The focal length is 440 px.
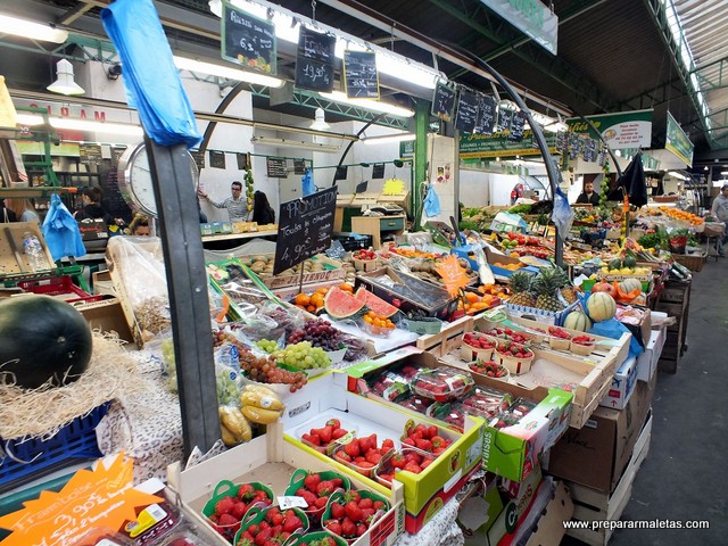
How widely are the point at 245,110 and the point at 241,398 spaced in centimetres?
1092

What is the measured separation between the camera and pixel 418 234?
6.30m

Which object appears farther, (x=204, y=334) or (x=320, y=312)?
(x=320, y=312)

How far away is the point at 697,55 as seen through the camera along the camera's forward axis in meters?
11.9

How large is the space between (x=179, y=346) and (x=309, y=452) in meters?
0.63

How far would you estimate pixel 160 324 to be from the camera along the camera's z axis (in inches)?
88.7

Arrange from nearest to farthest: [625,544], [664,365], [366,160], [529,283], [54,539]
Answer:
[54,539], [625,544], [529,283], [664,365], [366,160]

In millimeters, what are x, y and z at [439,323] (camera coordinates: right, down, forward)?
(504, 337, 2920)

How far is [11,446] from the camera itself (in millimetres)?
1308

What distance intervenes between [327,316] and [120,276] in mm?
1294

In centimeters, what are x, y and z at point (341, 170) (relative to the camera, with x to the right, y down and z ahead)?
(-58, -270, 1148)

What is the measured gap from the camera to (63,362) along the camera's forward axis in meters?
1.47

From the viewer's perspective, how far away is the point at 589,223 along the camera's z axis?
9461 millimetres

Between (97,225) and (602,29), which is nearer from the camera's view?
(97,225)

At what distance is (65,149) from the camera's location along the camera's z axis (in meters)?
9.41

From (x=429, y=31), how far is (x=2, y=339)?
791cm

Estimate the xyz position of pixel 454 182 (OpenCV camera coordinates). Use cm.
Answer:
(183, -183, 888)

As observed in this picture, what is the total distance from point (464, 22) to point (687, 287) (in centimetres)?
504

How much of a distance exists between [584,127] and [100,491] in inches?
480

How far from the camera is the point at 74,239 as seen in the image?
4809 mm

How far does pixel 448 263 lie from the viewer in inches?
168

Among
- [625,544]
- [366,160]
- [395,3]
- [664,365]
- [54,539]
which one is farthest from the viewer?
[366,160]

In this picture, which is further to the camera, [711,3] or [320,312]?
[711,3]
